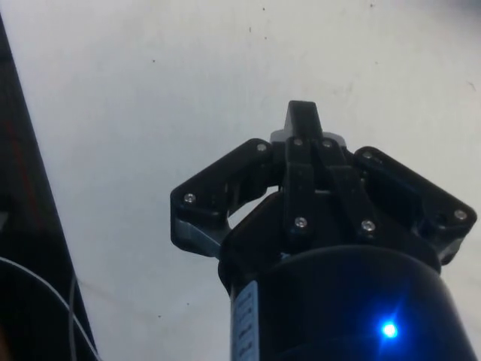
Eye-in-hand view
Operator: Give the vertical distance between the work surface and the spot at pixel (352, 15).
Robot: 0.0cm.
